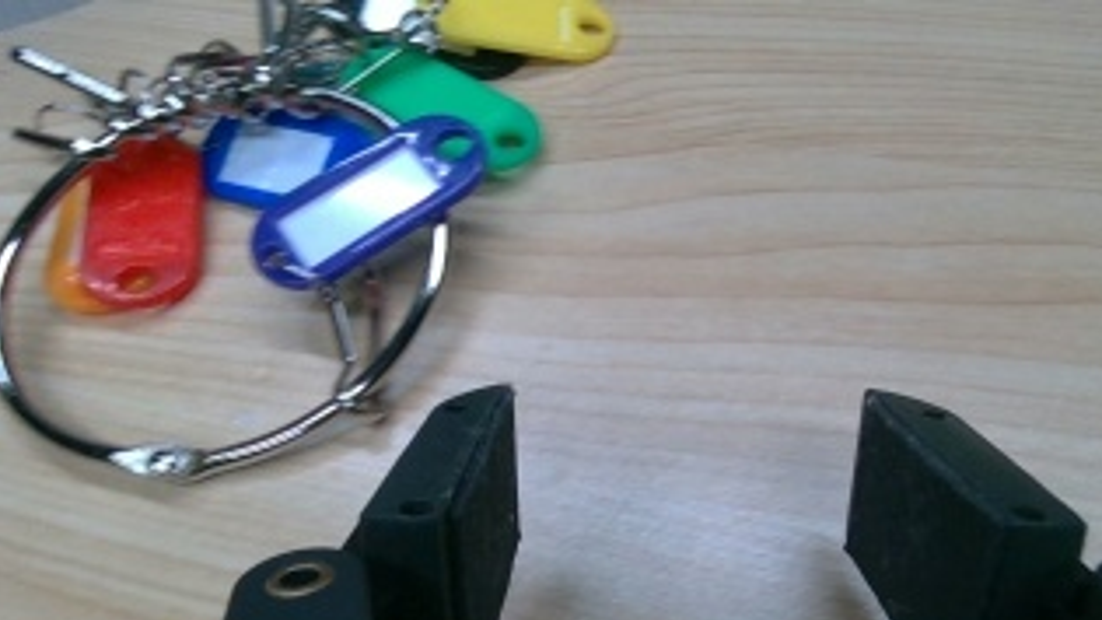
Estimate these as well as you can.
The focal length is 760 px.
Edge to edge, the red tag at pixel (145, 215) spans 0.9 in.
Looking through the camera, the red tag at pixel (145, 215) is about 6.1 in away.
A straight line from the yellow tag at pixel (571, 36) to the red tag at pixel (145, 215) would be 4.1 in long.
The estimated depth of the yellow tag at pixel (571, 36) from the camera is 7.2 in.
